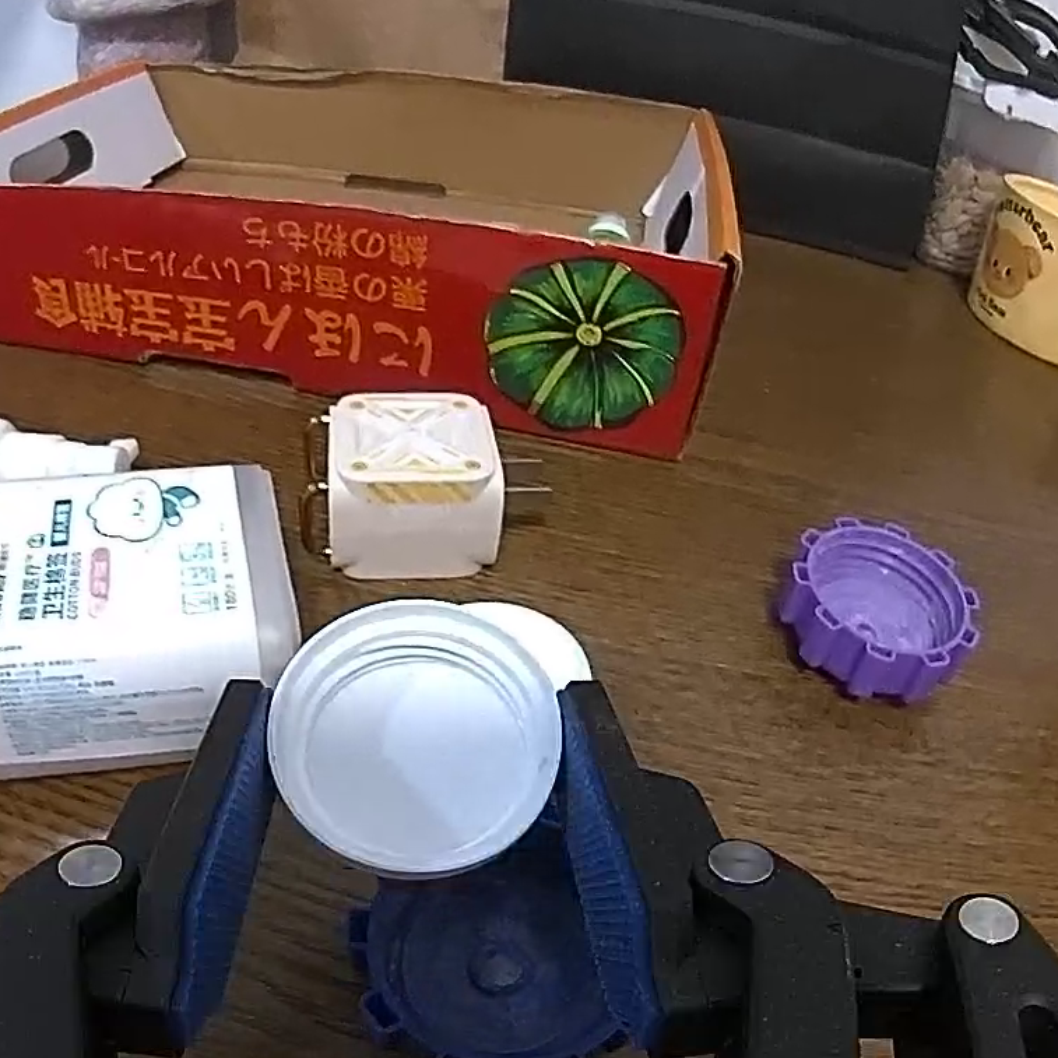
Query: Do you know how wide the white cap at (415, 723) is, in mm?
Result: 40 mm
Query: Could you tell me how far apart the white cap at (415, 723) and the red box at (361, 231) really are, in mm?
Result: 168 mm
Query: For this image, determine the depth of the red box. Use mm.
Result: 243 mm
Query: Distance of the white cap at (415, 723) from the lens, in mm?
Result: 113 mm
